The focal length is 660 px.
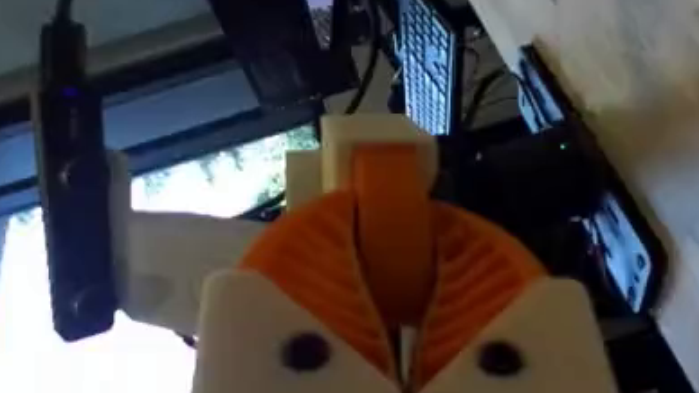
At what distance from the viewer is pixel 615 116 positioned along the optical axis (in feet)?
1.213

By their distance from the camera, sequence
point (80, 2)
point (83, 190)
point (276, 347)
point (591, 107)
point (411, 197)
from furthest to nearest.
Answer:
point (80, 2) > point (591, 107) > point (83, 190) > point (411, 197) > point (276, 347)

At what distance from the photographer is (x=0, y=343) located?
10.358 ft

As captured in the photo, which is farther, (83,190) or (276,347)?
(83,190)

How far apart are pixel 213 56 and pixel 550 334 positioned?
3.773 metres

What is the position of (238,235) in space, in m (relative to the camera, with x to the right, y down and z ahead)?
(-0.057, 0.020, 0.347)

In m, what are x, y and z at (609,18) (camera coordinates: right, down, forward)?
(0.138, -0.094, 0.338)

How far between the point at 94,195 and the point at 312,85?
2.008 meters

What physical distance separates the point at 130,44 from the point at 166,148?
24.07 inches

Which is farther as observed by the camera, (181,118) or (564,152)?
(181,118)

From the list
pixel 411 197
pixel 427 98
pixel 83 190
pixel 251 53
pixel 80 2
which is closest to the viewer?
pixel 411 197

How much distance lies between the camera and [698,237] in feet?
1.029

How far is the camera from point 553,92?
445 millimetres

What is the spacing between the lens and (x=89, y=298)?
1.104 ft

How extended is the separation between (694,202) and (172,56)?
3681 mm

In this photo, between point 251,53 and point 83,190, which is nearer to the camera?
point 83,190

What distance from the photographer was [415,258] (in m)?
0.171

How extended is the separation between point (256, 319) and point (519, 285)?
0.065m

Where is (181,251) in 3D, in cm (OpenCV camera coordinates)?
(-8.6, 2.8, 34.5)

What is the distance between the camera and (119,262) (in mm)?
346

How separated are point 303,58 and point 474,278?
2112mm

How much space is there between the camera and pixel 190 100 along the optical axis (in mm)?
3755

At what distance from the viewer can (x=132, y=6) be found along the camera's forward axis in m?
3.475
